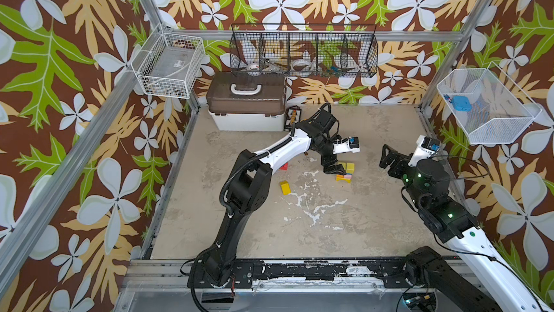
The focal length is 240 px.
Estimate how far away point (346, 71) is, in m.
1.095
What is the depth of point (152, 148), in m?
0.907
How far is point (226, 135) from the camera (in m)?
1.107
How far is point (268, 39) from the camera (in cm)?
94.5
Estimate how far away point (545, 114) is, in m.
0.637
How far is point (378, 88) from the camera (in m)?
1.186
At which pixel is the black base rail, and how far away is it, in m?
(391, 272), 0.755 m
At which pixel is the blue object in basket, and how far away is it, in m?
(462, 103), 0.872 m
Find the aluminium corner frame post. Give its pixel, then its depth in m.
(464, 33), 0.935 m
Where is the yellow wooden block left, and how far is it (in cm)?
(285, 186), 93.2 cm
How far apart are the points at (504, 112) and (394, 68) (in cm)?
45.6
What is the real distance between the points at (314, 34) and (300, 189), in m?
0.613
